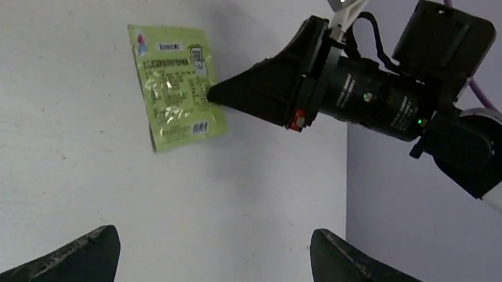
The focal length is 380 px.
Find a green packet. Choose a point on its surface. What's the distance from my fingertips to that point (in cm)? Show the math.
Where the fingertips would meet: pixel (212, 236), depth ≈ 14.9 cm
Green packet: pixel (174, 64), depth ≈ 34.8 cm
Forward = object depth - fingertip depth = 34.8 - 14.9 = 19.9 cm
Right of the fingertips ≈ -4.3 cm
Down from the fingertips ≈ -13.6 cm
Straight-line distance = sqrt(forward^2 + right^2 + down^2) = sqrt(19.9^2 + (-4.3)^2 + (-13.6)^2) = 24.5 cm
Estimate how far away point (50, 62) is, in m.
0.256
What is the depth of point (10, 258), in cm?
23.6
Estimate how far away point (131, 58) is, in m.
0.312
